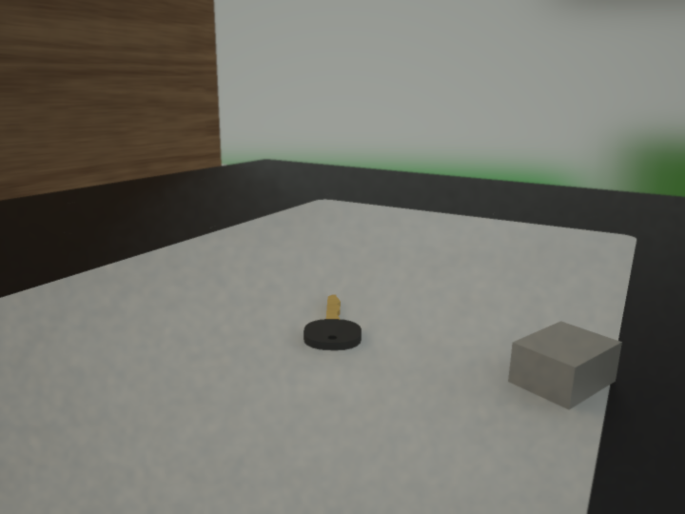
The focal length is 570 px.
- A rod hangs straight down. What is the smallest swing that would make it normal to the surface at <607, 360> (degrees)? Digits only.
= 90
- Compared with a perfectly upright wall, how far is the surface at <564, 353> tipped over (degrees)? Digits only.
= 90
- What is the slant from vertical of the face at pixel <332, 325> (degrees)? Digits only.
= 90
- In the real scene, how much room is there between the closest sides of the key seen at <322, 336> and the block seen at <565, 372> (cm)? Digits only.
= 6.3
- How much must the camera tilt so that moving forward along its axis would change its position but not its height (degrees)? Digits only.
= 17
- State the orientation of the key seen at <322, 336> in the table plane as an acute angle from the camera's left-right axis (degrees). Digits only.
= 90
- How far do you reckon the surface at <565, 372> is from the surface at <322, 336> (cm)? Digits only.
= 9.7
